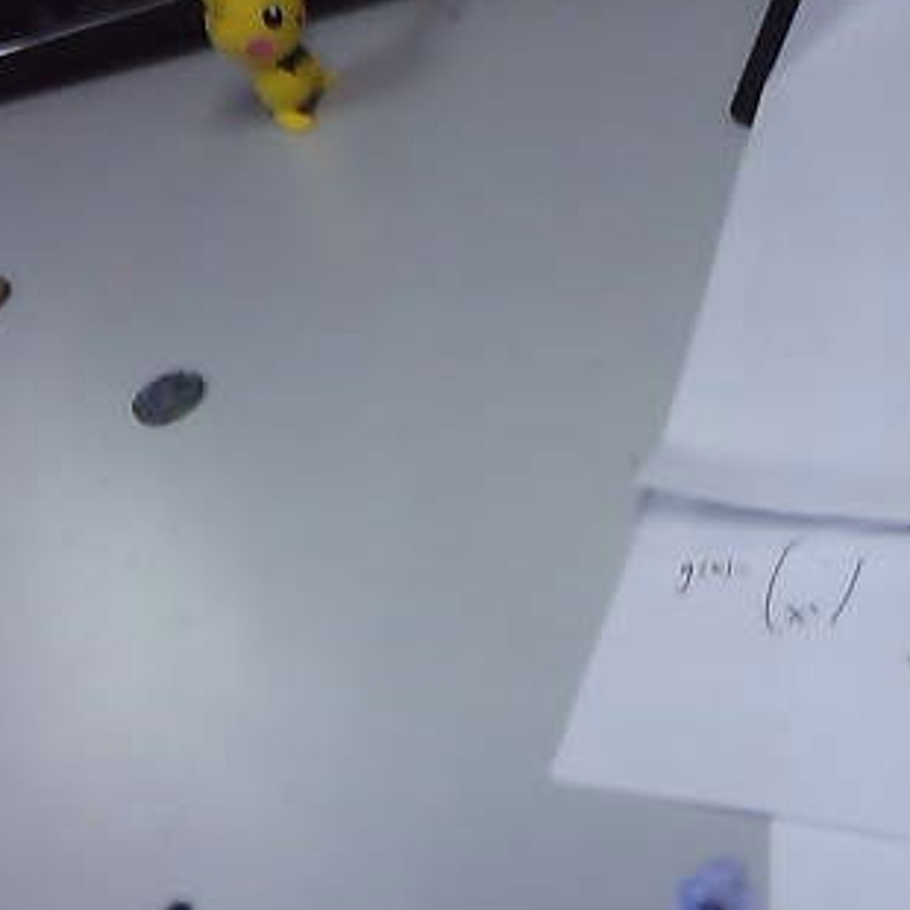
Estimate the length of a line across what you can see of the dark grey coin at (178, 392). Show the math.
True size ≈ 2.0 cm
Edges: (133, 415), (204, 380)
Size in pixels = √((204 - 133)² + (415 - 380)²) = 79 px
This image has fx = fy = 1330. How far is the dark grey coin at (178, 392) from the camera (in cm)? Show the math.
Depth = focal length × true size / size in pixels = 1330 × 2.0 / 79 = 33.7 cm
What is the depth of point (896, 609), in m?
0.24
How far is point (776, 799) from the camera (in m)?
0.22
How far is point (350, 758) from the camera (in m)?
0.25
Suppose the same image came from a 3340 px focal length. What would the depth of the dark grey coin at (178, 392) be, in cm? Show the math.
Depth = focal length × true size / size in pixels = 3340 × 2.0 / 79 = 84.6 cm
